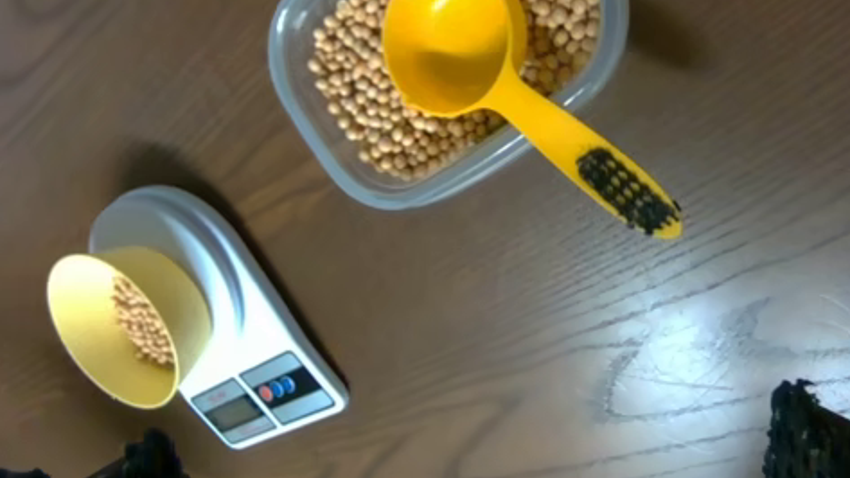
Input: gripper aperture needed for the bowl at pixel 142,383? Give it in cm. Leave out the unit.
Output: 12
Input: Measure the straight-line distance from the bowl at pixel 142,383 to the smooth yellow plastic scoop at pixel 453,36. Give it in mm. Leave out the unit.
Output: 346
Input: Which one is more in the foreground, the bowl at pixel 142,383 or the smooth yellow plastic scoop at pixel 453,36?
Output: smooth yellow plastic scoop
